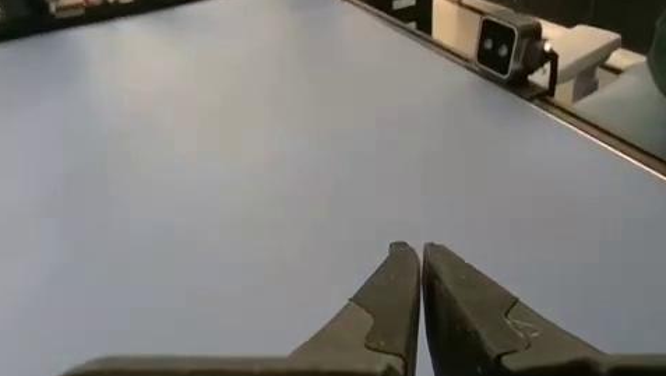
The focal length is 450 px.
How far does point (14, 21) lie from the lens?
60.5 centimetres

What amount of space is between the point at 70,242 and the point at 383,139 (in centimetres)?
20.3

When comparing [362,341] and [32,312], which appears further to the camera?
[32,312]

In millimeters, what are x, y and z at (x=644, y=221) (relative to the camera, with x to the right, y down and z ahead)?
(174, 19, 235)

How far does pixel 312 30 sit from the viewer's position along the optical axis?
512mm

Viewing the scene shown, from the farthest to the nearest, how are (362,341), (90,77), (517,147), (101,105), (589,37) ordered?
(589,37) → (90,77) → (101,105) → (517,147) → (362,341)

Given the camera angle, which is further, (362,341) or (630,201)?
(630,201)

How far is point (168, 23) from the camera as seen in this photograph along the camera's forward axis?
573 mm

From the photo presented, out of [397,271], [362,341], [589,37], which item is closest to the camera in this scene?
[362,341]

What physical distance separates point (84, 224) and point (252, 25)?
1.094 ft

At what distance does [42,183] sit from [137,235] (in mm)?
101

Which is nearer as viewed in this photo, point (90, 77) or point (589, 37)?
point (90, 77)

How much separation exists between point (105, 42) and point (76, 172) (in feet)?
0.881

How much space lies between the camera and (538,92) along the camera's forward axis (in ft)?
1.165

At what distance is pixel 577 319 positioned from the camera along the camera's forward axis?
0.194m

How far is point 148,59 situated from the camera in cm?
47.8

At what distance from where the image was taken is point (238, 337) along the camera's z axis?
0.209 meters

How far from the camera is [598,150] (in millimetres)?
289

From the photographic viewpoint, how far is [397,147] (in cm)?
31.3

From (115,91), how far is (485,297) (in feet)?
1.405

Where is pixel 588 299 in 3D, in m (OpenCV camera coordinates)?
(0.121, 0.053, 0.201)

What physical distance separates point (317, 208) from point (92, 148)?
7.46 inches

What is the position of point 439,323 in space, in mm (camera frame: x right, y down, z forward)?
(20, 26, 85)
